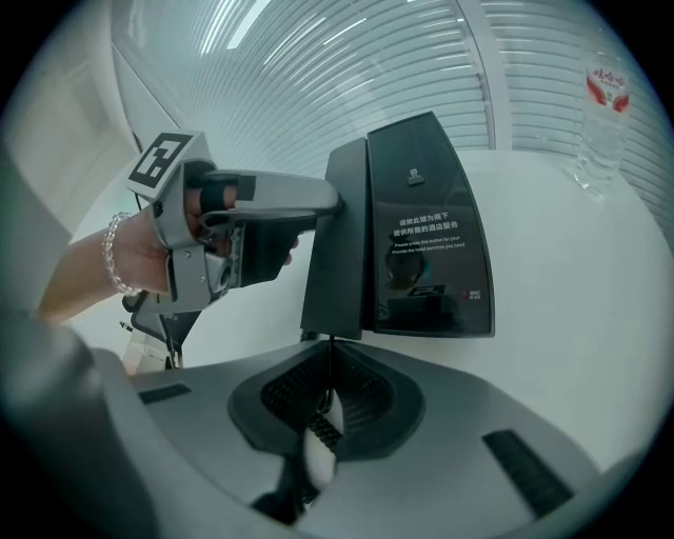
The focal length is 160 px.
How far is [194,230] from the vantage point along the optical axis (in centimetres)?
9.7

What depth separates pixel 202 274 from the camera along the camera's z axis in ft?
0.35

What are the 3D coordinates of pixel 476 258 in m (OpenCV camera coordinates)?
(0.076, -0.004, 0.071)

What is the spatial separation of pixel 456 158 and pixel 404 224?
0.217 feet

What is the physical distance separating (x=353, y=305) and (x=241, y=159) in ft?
2.55

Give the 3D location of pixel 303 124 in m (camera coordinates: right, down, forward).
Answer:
(-0.092, -0.384, 0.345)

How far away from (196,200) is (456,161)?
0.20 meters

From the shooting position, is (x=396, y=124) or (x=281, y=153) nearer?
(x=396, y=124)

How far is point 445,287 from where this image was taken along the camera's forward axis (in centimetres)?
7.8

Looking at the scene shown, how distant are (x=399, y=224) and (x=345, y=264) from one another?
0.05 meters

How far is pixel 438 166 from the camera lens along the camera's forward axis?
0.09m

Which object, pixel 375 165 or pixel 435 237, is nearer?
pixel 435 237

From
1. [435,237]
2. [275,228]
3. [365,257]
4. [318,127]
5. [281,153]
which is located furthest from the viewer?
[281,153]

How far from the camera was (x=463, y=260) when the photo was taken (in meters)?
0.07

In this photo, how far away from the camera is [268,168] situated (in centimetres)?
54.2

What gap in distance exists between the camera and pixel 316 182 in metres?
0.12

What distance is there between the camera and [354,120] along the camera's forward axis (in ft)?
0.96

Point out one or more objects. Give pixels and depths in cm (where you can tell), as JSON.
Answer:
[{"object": "black handset", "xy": [335, 243], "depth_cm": 12.7}, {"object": "clear plastic bottle", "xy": [602, 99]}, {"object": "coiled phone cord", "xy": [319, 427]}]
